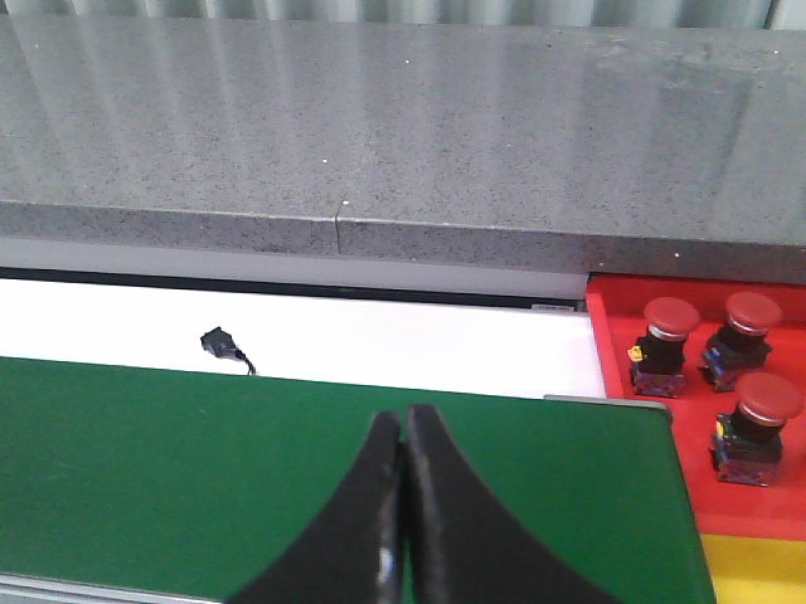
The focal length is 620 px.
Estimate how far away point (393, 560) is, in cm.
6.8
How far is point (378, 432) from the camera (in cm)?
10.2
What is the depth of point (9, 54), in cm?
91.9
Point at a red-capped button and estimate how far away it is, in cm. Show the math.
Position in the image: (771, 399)
Opposite edges: (769, 374), (769, 424)
Apparent size = 424 − 374 = 50 px
Real size ≈ 3.3 cm
Depth = focal length × real size / apparent size = 620 × 3.3 / 50 = 40.9 cm
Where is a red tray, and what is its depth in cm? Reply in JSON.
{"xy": [743, 510], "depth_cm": 40.5}
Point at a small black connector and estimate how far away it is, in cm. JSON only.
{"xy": [217, 340], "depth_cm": 53.8}
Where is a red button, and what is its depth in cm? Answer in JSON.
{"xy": [751, 308], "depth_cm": 45.3}
